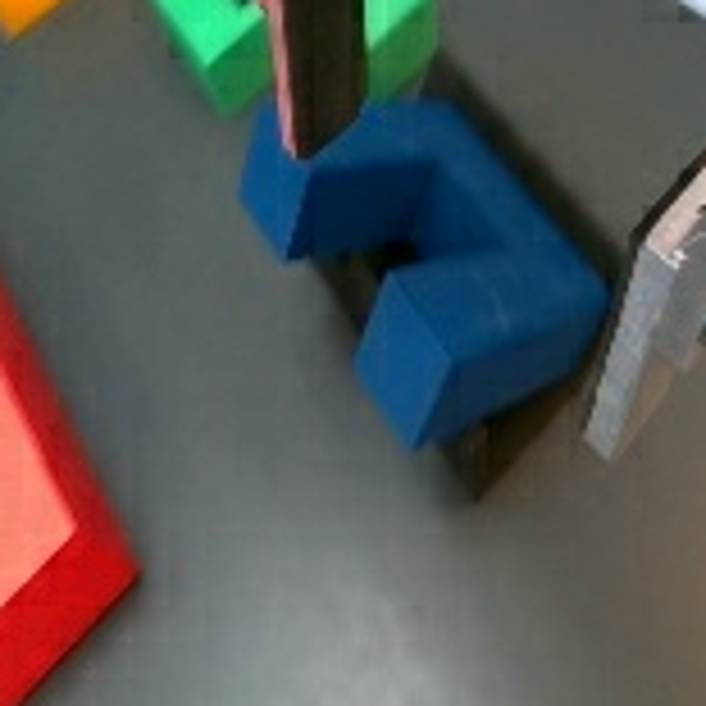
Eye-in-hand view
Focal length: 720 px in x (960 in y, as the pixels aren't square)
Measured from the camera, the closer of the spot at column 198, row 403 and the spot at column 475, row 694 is the spot at column 475, row 694.
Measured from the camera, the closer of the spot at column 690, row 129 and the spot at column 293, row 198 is the spot at column 293, row 198.
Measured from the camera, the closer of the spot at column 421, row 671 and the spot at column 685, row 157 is the spot at column 421, row 671.
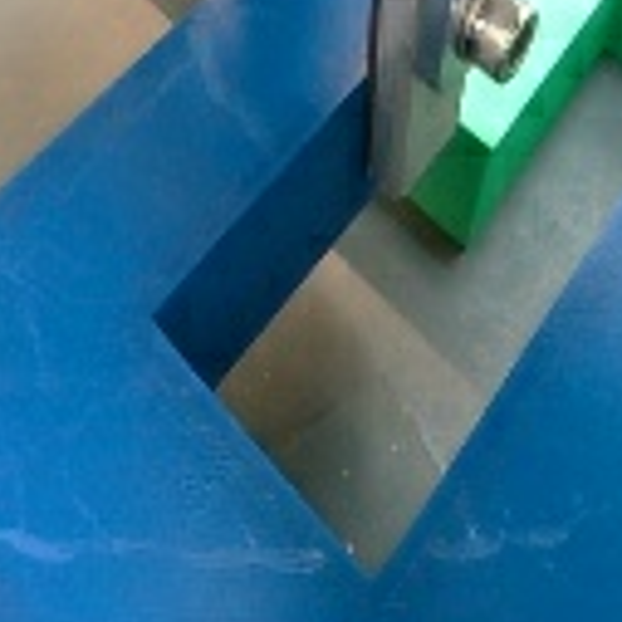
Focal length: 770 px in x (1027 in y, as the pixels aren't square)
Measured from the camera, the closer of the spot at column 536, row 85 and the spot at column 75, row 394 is the spot at column 75, row 394.
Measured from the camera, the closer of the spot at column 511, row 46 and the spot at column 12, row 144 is the spot at column 511, row 46.
